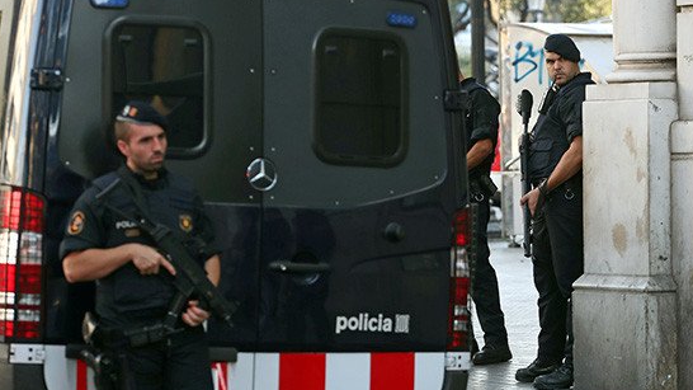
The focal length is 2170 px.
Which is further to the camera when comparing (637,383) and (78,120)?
(637,383)

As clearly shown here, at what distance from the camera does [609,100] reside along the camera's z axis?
1183cm

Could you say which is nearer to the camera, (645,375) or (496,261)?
(645,375)

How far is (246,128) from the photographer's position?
7.67 metres

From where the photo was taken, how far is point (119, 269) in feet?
23.8

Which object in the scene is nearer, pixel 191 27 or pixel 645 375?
pixel 191 27

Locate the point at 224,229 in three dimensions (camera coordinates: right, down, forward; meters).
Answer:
(-0.43, 0.12, 7.64)

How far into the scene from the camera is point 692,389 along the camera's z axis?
11477 millimetres

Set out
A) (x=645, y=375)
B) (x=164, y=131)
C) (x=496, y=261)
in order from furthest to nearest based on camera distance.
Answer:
(x=496, y=261) > (x=645, y=375) > (x=164, y=131)

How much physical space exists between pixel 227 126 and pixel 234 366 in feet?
2.79

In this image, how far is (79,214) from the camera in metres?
7.21

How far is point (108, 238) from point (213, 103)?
68 cm

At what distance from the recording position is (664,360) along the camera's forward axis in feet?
37.7

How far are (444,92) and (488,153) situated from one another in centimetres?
508

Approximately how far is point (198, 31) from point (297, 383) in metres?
1.31

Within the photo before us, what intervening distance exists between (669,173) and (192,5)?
15.3 ft

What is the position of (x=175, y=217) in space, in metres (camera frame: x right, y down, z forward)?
(-0.58, 0.08, 7.32)

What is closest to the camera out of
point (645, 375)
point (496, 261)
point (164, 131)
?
point (164, 131)

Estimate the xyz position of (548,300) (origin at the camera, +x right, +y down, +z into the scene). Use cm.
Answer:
(117, 61, 1255)

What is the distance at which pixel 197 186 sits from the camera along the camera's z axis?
24.9 ft

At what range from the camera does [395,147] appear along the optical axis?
7970 millimetres

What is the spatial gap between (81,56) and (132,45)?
190 mm

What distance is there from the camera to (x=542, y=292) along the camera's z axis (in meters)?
12.6
